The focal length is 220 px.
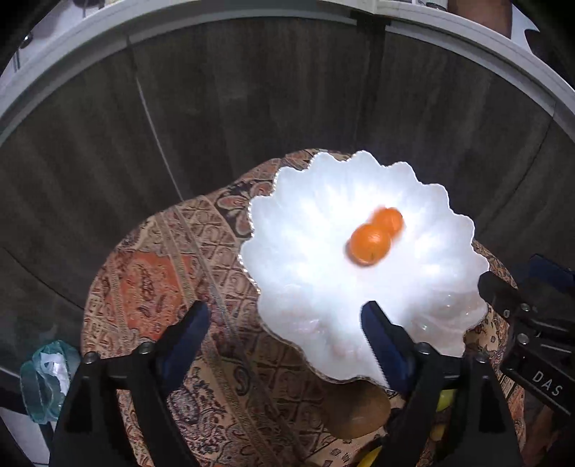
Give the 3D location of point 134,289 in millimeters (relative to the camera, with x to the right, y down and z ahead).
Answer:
(-198, 60, 238)

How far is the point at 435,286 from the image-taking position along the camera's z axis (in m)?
0.226

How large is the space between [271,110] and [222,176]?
15.6cm

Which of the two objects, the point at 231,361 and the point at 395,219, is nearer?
the point at 231,361

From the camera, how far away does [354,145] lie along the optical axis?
0.527 metres

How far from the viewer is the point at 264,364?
0.651ft

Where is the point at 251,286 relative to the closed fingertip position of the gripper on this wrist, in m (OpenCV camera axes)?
(-0.038, 0.014, 0.117)

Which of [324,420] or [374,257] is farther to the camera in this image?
[374,257]

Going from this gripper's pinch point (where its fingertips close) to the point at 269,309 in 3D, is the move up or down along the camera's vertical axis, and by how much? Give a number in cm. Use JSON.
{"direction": "down", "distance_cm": 2.0}

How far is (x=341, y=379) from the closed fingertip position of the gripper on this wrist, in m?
0.075

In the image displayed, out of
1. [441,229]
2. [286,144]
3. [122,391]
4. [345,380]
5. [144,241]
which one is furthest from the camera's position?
[286,144]

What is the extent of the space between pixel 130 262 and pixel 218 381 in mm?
206

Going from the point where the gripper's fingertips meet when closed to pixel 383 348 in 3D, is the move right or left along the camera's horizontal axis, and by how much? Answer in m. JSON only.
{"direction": "right", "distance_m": 0.042}

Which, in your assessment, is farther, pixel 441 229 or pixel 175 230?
pixel 175 230

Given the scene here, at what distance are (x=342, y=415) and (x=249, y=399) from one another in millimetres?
92

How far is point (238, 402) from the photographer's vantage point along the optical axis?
173 millimetres

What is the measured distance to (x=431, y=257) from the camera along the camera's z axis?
0.810 ft

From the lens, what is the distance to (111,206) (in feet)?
0.958

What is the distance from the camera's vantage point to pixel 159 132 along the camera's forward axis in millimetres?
266

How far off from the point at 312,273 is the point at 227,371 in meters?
0.143

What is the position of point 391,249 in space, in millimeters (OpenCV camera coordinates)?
(139, 7, 266)

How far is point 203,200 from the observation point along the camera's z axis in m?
0.328

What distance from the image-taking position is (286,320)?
0.606 ft

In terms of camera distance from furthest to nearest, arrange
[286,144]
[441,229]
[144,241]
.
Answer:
[286,144] > [144,241] > [441,229]

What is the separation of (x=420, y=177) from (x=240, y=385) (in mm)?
486

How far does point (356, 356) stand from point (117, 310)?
0.950 ft

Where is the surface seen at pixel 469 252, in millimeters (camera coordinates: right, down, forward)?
(230, 10, 204)
